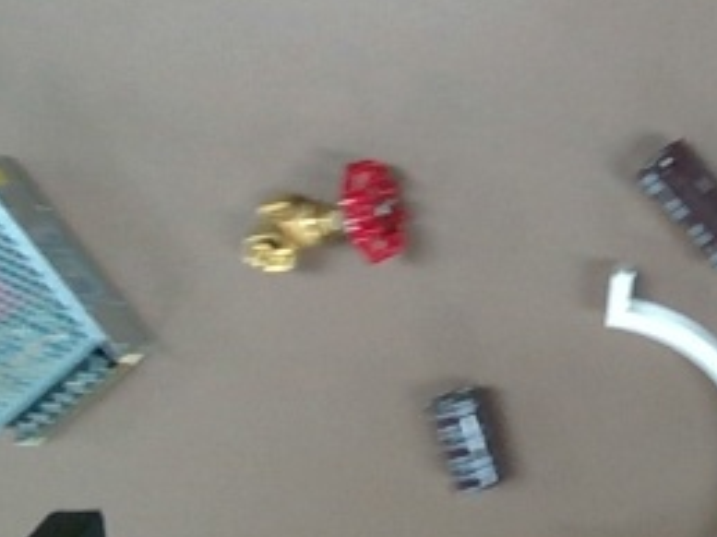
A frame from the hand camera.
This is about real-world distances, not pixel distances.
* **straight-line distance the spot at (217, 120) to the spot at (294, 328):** 11.5cm
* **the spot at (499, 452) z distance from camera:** 55.7cm
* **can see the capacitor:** yes
